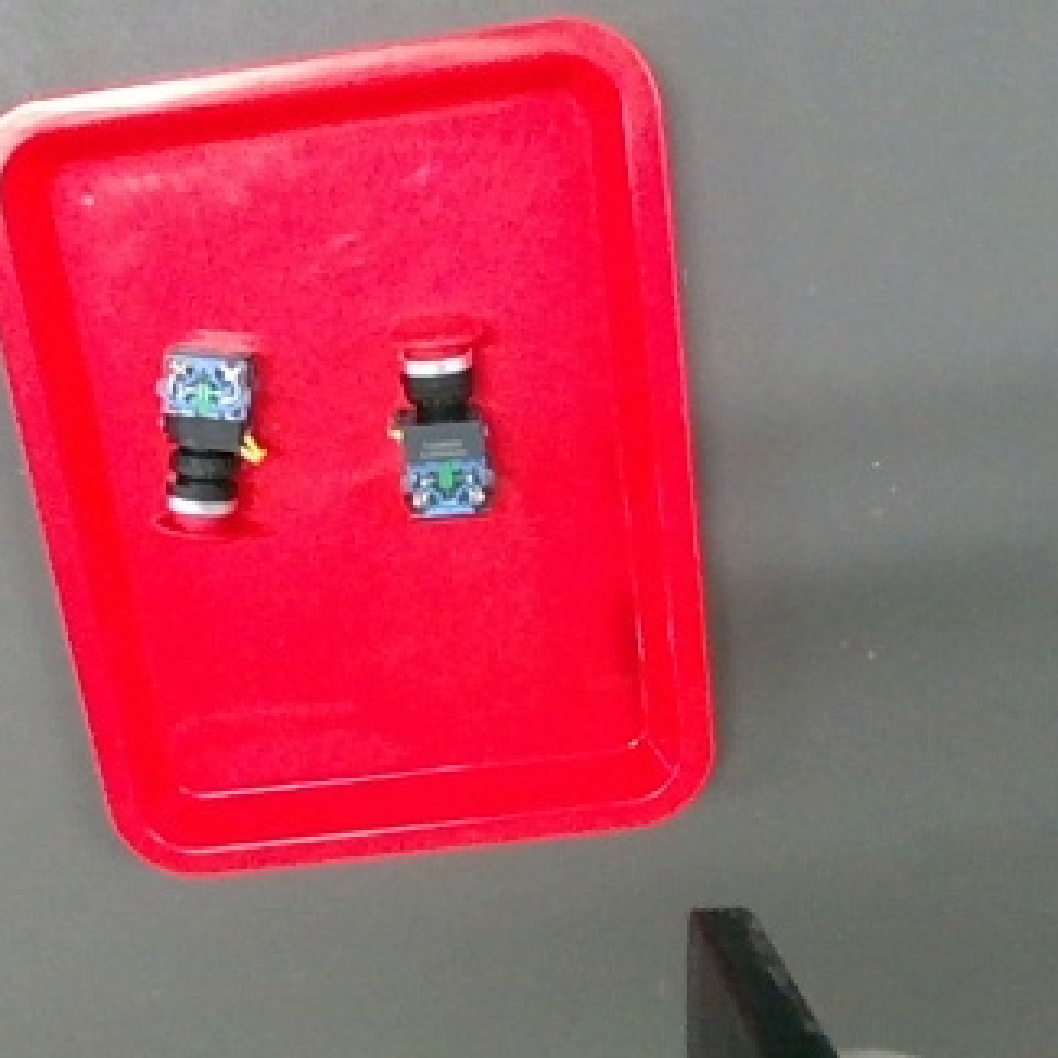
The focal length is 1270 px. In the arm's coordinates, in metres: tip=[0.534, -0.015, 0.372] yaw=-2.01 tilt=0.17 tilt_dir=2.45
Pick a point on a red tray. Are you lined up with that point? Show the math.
Red tray: pixel (340, 675)
Going straight down, the gripper lands at: (413, 454)
Offset right in the picture ≈ -0.036 m
Offset up in the picture ≈ -0.106 m
Picture right, in the arm's axes = (cos(yaw), sin(yaw)) = (cos(-2.01), sin(-2.01)) = (-0.425, -0.905)
Picture up, in the arm's axes = (-sin(yaw), cos(yaw)) = (0.905, -0.425)
Move = offset right × picture right + offset up × picture up = -0.036 × (-0.425, -0.905) + (-0.106) × (0.905, -0.425) = (-0.081, 0.078) m
Target = tip + move = (0.534, -0.015) + (-0.081, 0.078) = (0.453, 0.063) m
Distance to move = √((-0.081)² + 0.078²) = 0.112 m
Lined up (within 0.02 m)? 0.112 ≥ 0.02, so no
